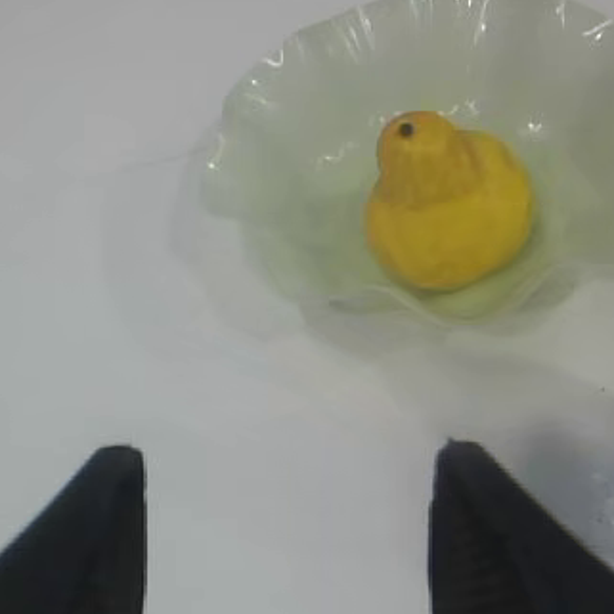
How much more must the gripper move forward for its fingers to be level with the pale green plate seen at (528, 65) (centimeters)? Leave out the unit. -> 38.5
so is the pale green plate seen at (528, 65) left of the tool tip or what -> No
